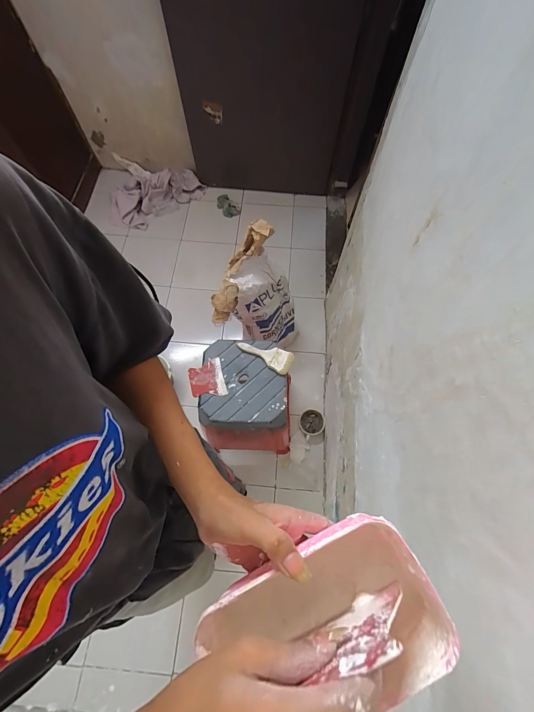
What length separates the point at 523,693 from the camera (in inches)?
11.07

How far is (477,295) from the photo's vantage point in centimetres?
38.5

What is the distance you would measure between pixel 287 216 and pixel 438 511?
1.812 metres

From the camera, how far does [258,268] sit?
45.35 inches

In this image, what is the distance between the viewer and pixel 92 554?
24.4 cm

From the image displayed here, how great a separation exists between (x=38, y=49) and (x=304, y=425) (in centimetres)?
193.6

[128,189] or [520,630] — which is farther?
[128,189]

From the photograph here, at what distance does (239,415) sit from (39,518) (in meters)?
0.750

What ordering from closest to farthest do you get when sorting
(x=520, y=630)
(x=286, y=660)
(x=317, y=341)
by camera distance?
(x=286, y=660) < (x=520, y=630) < (x=317, y=341)

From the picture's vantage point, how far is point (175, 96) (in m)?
1.381

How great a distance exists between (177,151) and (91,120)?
0.409 meters

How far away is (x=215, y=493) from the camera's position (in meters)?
0.316

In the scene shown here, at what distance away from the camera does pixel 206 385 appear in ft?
3.141

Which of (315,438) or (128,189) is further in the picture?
(128,189)

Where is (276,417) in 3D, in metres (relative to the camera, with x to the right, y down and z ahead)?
(0.027, 0.181, 0.939)

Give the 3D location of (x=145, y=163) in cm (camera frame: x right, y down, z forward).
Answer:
(-66.4, -105.0, 172.7)

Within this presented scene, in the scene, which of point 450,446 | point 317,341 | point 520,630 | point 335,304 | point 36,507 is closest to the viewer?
point 36,507

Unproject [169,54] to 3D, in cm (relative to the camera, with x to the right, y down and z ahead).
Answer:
(-36.7, -113.7, 119.3)

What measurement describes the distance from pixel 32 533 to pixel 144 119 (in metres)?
1.864

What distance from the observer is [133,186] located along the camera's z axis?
1.675 meters

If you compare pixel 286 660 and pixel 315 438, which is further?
pixel 315 438

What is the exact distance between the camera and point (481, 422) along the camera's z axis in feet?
1.184

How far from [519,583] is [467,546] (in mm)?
72
